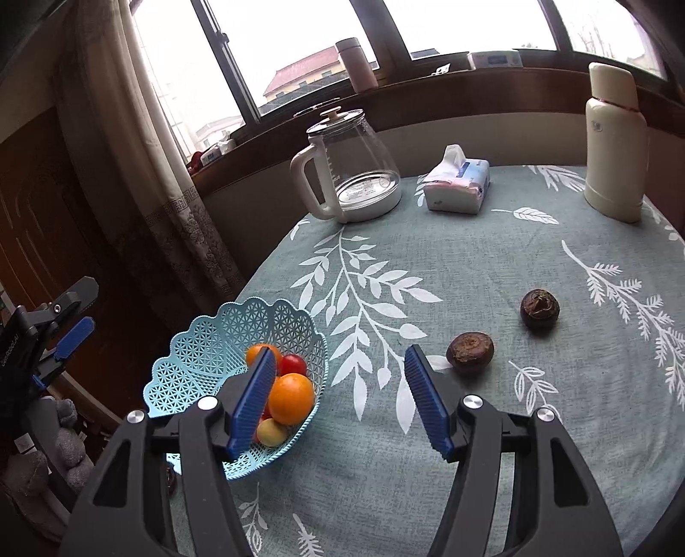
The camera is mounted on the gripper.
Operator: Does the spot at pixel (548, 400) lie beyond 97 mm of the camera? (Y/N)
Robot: Y.
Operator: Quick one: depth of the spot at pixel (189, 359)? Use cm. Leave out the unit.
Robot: 28.3
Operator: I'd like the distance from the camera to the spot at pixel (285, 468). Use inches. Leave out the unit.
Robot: 7.4
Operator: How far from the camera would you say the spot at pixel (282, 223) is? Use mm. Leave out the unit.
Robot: 915
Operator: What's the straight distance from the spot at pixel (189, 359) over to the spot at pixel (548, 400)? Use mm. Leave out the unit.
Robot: 384
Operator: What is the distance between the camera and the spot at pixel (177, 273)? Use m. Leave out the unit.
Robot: 1.041
